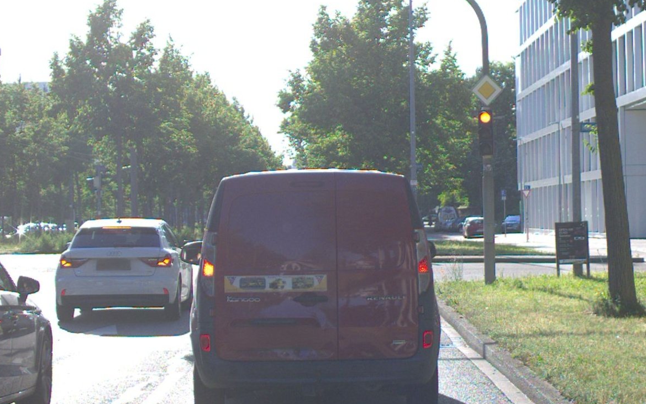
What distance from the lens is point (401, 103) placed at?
7696cm

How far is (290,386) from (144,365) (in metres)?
6.69

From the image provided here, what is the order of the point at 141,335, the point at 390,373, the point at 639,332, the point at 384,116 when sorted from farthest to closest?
the point at 384,116 → the point at 141,335 → the point at 639,332 → the point at 390,373

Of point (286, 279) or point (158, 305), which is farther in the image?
point (158, 305)

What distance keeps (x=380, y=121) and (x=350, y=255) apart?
2513 inches

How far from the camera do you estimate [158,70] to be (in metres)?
78.5

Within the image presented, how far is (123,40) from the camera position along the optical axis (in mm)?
79301

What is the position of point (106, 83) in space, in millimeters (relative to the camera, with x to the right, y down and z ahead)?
(-8868, -4835, 77879)

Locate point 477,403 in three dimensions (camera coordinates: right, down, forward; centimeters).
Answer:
(123, 159, 1495)

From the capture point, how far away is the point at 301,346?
1288 centimetres

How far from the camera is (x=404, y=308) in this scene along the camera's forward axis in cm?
1291

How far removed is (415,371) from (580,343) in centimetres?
641

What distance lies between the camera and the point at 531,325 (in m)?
22.1

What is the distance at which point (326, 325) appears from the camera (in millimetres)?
12877

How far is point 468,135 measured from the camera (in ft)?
258

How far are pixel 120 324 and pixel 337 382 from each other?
13711 mm

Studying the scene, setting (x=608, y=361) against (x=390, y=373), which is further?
(x=608, y=361)

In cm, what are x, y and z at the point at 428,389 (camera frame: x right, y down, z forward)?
(72, 128, 1293)

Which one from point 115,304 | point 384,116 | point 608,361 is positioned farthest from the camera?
point 384,116

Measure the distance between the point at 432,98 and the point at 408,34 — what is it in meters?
3.62

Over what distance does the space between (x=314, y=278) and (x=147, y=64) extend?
66412 mm

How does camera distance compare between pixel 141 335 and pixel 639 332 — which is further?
pixel 141 335

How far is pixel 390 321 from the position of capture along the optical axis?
12.9 meters
